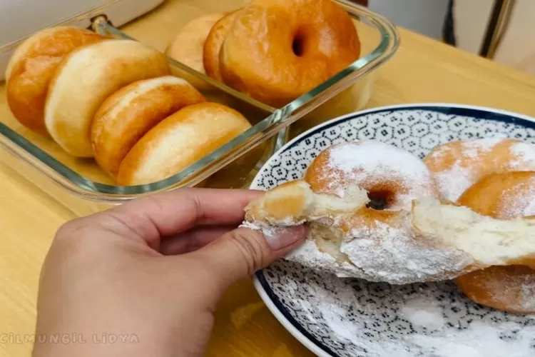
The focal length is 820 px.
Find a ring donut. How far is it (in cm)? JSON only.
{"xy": [94, 86], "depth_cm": 52.4}
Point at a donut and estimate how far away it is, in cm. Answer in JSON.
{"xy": [180, 142], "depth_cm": 49.1}
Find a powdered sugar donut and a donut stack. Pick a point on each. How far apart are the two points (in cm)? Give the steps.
Powdered sugar donut: at (372, 173), depth ≈ 45.2 cm
Donut stack: at (115, 103), depth ≈ 51.2 cm
Difference across the image ≈ 15.9 cm
Depth difference = 51.2 − 45.2 = 6.0 cm
Total distance = √(difference across the image² + depth difference²) = √(15.9² + 6.0²) = 17.0 cm
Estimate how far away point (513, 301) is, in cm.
42.7
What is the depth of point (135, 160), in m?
0.49
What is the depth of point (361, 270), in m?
0.42
